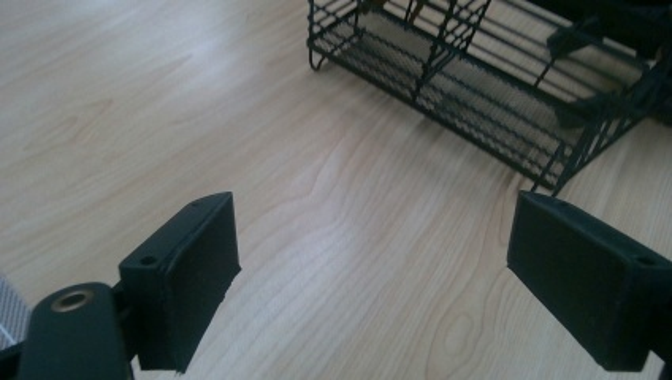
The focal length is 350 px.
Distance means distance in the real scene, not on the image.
> What is the direct line distance between the spot at (154, 83) and the spot at (148, 29)?
The real-world distance between the spot at (154, 83) and the spot at (148, 29) is approximately 2.7 inches.
> Distance of the spot at (165, 179) from the lens?
From the lens, the spot at (165, 179) is about 8.7 inches away.
> The spot at (138, 105) or the spot at (148, 29): which one is farther away from the camera?
Ranking the spot at (138, 105) and the spot at (148, 29) by depth, the farther comes out as the spot at (148, 29).
> What's the depth of the spot at (338, 111) in this frame?
From the viewpoint of this photo, the spot at (338, 111) is 10.5 inches away.
> depth of the spot at (618, 345)
The image puts the spot at (618, 345) at a depth of 2.7 inches.
> Along the viewing direction, how far away is the spot at (270, 249)?
From where the picture was taken, the spot at (270, 249) is about 8.0 inches away.
